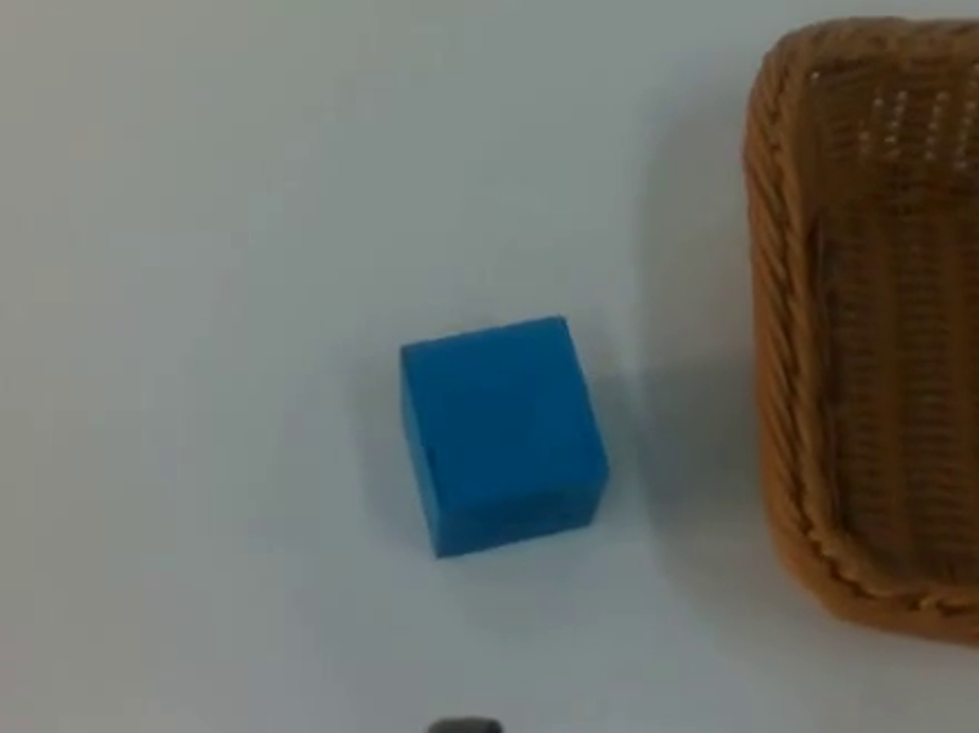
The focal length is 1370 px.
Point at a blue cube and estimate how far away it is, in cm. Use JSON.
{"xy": [498, 435], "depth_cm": 37.6}
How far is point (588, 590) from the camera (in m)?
0.41
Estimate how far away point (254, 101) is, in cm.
47.3
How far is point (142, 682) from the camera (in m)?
0.39
